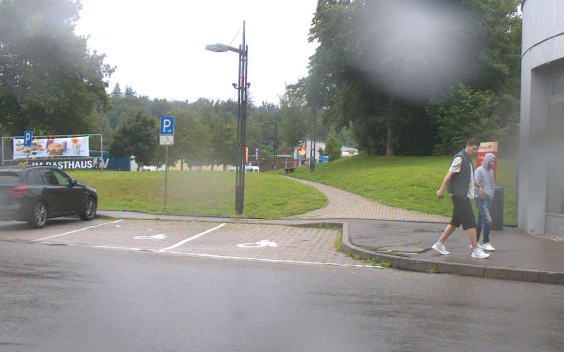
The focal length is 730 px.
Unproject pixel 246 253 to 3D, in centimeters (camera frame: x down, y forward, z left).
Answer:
(142, 1413, 68)

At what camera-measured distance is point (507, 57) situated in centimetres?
4297

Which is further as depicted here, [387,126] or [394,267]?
[387,126]

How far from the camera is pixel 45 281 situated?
10.2 meters

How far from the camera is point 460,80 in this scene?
4447 centimetres

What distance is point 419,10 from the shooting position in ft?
136

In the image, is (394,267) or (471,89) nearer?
(394,267)

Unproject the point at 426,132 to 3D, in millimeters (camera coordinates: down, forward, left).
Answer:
(-2804, 49182, -9737)

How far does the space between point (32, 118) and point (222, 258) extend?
156 feet

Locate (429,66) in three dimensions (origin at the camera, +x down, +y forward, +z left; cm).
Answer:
(-638, 4433, -897)

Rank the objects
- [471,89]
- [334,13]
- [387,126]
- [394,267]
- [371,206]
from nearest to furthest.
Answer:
[394,267], [371,206], [471,89], [334,13], [387,126]

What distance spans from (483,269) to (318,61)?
115 feet

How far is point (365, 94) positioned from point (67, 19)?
22.5 meters

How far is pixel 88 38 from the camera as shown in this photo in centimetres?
6303

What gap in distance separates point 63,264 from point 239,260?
294 cm

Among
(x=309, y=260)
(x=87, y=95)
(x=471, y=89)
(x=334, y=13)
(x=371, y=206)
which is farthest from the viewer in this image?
(x=87, y=95)

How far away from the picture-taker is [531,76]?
1679 centimetres

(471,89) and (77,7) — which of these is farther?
(77,7)

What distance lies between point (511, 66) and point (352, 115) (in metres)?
11.3

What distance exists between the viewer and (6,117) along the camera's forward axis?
60.4m

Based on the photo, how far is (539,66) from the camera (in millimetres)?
16575

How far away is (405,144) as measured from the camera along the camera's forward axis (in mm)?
50113

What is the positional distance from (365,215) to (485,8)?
2458 centimetres
